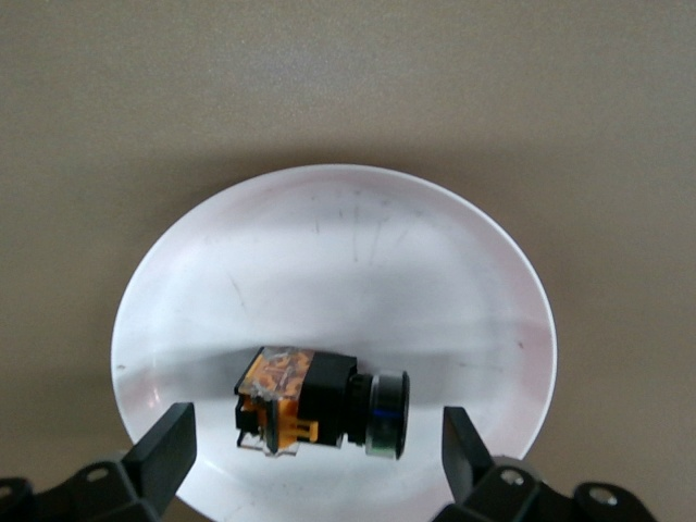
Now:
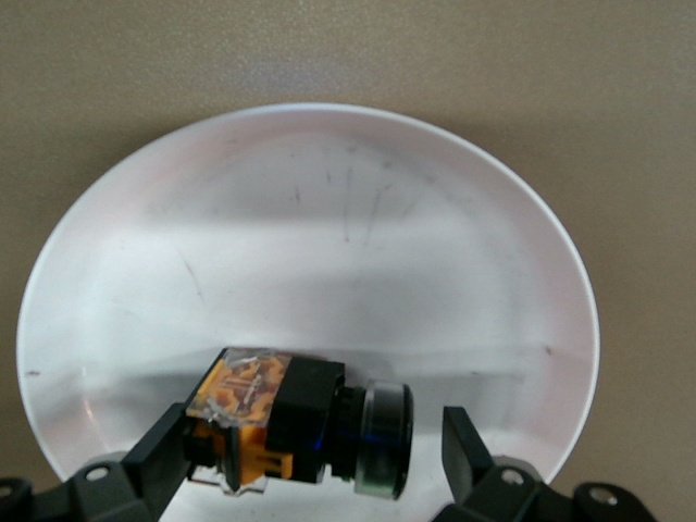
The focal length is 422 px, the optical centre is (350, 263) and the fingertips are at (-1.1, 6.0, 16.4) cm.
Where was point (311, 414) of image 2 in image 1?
[331, 391]
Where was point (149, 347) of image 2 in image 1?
[204, 345]
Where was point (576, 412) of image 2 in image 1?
[543, 395]
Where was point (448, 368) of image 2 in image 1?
[438, 357]
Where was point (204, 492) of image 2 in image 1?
[250, 456]
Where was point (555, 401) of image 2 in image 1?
[525, 384]
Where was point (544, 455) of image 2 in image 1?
[520, 429]
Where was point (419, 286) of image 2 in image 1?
[413, 294]
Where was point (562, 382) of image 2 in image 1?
[531, 369]
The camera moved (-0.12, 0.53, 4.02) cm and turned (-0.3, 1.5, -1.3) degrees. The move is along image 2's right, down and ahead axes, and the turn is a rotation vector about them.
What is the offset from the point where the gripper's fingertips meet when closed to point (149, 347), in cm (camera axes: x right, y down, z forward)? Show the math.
Same point in image 1: (204, 345)
Lens distortion: small
Without the rotation = (204, 345) rotated by (0.3, -1.5, 1.3) degrees = (190, 340)
Shift in x = 190 - 149 = 41 px
Pixels from centre = 190 - 350 = -160 px
Depth = (focal length · move right - pixels from centre · move ahead) / shift = (422 · (-0.12) - (-160) · 4.02) / 41 = (-50.64 - (-643.2)) / 41 = 592.56 / 41 = 14.5 cm
Right of the camera = (x - centre x) · depth / focal length = (149 - 350) · 14.5 / 422 = -6.9 cm
Down from the camera = (y - centre y) · depth / focal length = (347 - 263) · 14.5 / 422 = 2.9 cm
From the fingertips = (right, down, depth) - fingertips = (-6.9, 2.9, 14.5) - (-1.1, 6.0, 16.4) = (-5.8, -3.1, -1.9) cm
If I closed now, would that point be between the fingertips? no
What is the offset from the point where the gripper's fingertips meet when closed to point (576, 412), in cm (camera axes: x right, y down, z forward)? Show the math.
Same point in image 1: (543, 395)
Lens distortion: small
Without the rotation = (543, 395) rotated by (0.3, -1.5, 1.3) degrees = (527, 395)
Shift in x = 527 - 576 = -49 px
Pixels from centre = 527 - 350 = 177 px
Depth = (focal length · move right - pixels from centre · move ahead) / shift = (422 · (-0.12) - 177 · 4.02) / (-49) = (-50.64 - 711.54) / (-49) = -762.18 / (-49) = 15.6 cm
Right of the camera ≈ 8.5 cm
Down from the camera ≈ 5.6 cm
From the fingertips = (right, down, depth) - fingertips = (8.5, 5.6, 15.6) - (-1.1, 6.0, 16.4) = (9.6, -0.4, -0.8) cm
If I closed now, would that point be between the fingertips? no
